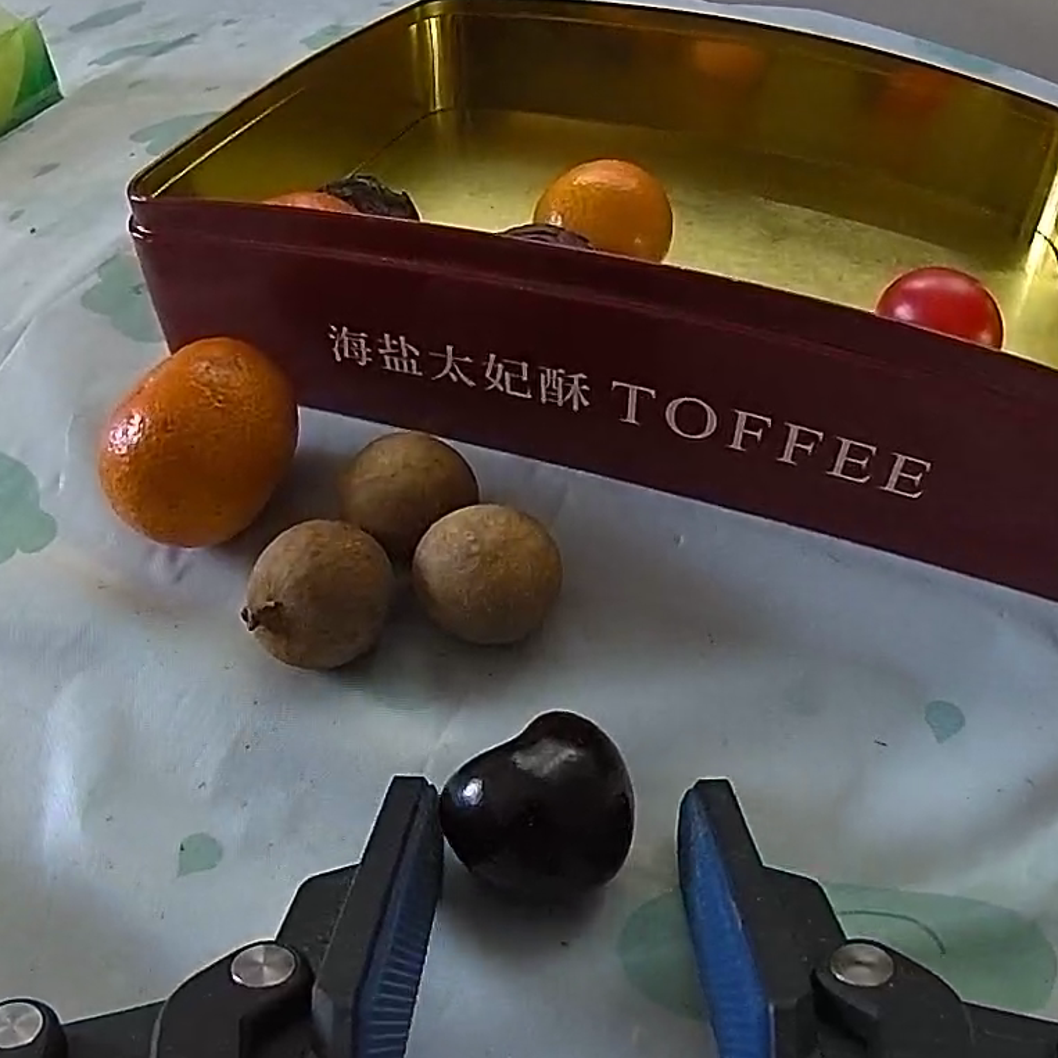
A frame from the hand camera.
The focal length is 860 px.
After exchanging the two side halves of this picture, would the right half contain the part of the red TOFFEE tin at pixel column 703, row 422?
No.
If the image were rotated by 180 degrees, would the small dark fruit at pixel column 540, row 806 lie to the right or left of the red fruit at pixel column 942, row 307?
Right.
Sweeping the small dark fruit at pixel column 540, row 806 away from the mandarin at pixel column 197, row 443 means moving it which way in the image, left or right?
Right.
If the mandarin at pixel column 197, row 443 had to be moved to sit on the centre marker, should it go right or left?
Right.
